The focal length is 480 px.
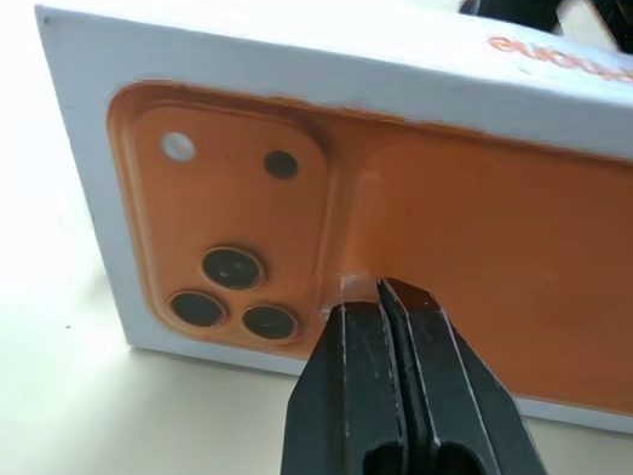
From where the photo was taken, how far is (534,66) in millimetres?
78

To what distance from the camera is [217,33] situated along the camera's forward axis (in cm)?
7.4

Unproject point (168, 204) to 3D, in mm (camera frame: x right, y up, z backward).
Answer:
(-29, 7, -96)

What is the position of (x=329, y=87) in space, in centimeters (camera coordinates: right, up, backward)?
(0.2, 2.3, -7.6)

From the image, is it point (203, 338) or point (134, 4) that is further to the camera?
point (203, 338)

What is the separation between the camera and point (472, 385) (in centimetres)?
6.1

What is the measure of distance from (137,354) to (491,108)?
0.122 meters

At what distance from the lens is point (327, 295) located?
0.343 feet

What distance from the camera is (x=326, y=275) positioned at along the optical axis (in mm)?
101

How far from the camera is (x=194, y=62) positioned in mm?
77

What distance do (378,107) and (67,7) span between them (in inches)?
1.99

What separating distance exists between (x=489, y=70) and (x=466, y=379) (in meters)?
0.046

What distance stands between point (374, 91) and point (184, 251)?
54 millimetres

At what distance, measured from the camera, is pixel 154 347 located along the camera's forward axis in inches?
5.45

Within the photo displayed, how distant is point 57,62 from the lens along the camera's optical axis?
82 mm

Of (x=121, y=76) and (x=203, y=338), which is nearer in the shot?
(x=121, y=76)

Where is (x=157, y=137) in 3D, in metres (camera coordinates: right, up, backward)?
(-0.028, 0.018, -0.087)

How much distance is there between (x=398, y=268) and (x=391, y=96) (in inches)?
1.37

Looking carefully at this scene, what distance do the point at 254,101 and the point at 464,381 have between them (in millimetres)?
54

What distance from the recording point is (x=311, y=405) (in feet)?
0.200
